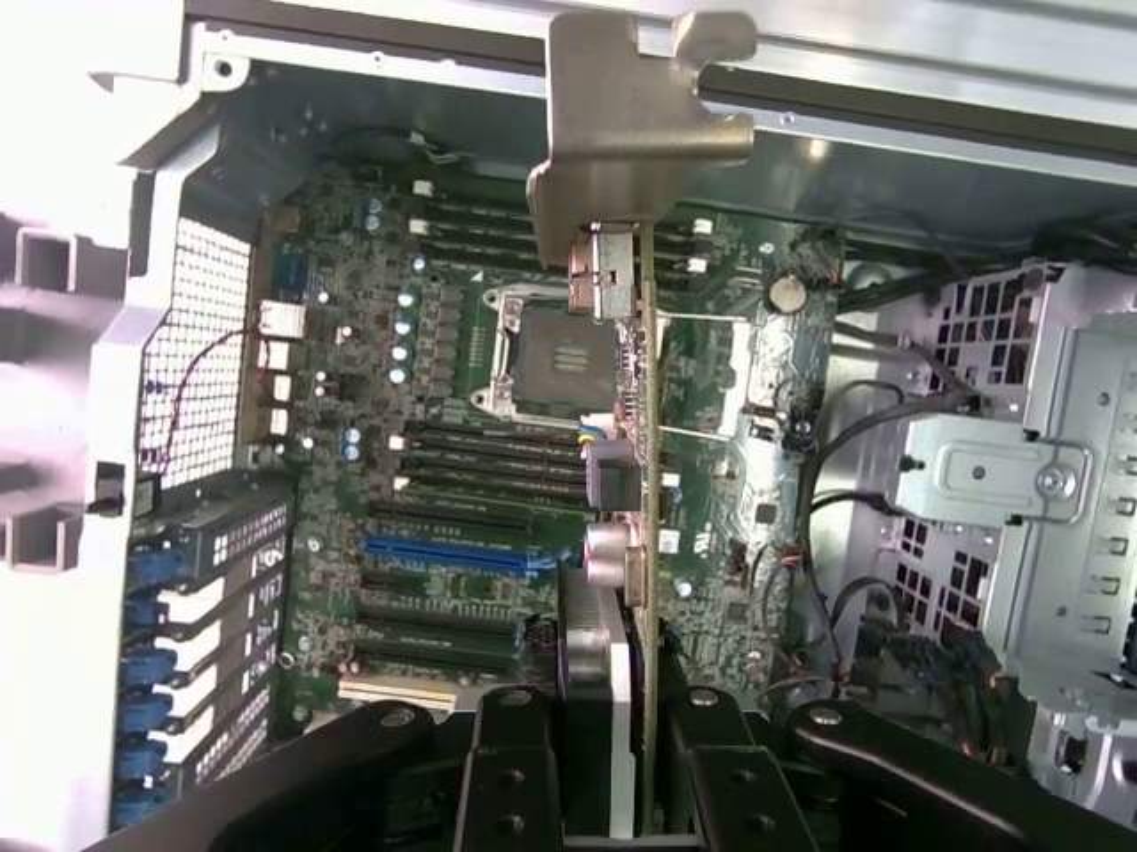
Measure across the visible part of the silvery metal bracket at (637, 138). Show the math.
Physical size ≈ 2.7 cm
Opposite edges: (550, 138), (752, 140)
Size in pixels = √((752 − 550)² + (140 − 138)²) = 202 px
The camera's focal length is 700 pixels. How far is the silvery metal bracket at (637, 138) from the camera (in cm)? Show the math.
Distance = focal length × physical size / size in pixels = 700 × 2.7 / 202 = 9.4 cm
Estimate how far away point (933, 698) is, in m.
0.326
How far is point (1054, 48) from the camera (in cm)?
38.6
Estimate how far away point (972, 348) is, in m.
0.360
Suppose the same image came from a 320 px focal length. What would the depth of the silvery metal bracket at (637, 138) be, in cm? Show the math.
Distance = focal length × physical size / size in pixels = 320 × 2.7 / 202 = 4.3 cm
